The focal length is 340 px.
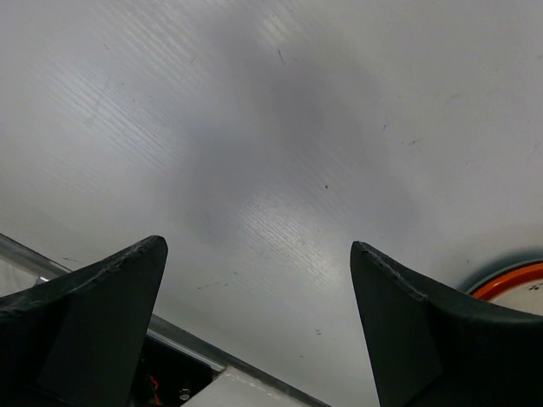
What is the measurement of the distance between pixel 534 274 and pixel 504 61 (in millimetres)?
188

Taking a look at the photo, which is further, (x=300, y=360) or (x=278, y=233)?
(x=300, y=360)

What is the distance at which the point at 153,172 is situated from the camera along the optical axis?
0.25 meters

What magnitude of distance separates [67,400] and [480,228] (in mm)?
319

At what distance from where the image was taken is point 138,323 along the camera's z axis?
0.398ft

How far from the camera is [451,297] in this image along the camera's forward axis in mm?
84

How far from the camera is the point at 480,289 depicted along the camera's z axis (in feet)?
1.01

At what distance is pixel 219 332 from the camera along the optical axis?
1.112 ft

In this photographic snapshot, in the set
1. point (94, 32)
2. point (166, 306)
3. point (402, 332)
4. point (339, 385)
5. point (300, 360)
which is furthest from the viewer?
point (339, 385)

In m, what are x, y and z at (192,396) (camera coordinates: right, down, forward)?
(-0.090, 0.218, 0.378)

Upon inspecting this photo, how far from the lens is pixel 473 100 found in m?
0.24

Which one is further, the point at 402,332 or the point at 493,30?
the point at 493,30

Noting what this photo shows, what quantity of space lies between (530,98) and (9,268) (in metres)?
0.42

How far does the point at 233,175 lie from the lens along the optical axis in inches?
10.09

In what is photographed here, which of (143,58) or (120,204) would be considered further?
(120,204)

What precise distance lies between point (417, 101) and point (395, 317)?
0.624 ft

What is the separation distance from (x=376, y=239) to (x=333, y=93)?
5.25 inches

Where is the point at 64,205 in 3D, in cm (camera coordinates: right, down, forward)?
(-15.9, 0.2, 25.8)

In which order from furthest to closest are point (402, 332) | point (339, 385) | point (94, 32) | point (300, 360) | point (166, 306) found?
point (339, 385) > point (300, 360) > point (166, 306) > point (94, 32) > point (402, 332)

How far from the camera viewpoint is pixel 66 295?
8.2 cm

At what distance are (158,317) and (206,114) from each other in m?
0.20

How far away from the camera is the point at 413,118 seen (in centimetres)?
24.5

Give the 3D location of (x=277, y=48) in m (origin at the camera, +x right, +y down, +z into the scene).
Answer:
(0.004, -0.098, 0.216)
